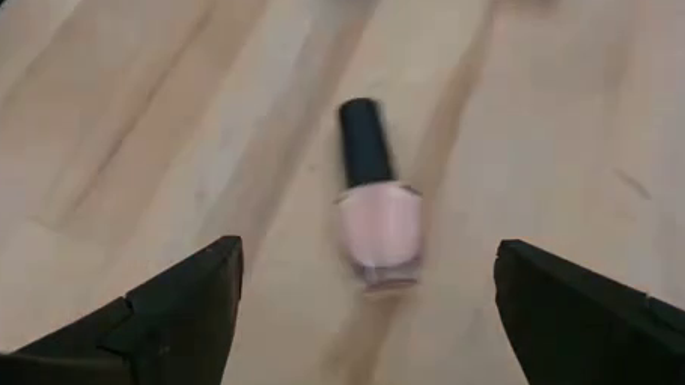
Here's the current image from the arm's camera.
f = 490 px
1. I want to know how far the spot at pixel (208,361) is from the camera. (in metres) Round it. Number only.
0.08
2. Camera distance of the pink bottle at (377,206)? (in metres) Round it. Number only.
0.15
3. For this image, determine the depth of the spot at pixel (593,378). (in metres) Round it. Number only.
0.08
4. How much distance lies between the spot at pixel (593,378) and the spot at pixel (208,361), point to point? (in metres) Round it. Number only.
0.06
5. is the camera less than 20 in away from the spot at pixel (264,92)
Yes.
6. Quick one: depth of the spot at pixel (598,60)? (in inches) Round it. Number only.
7
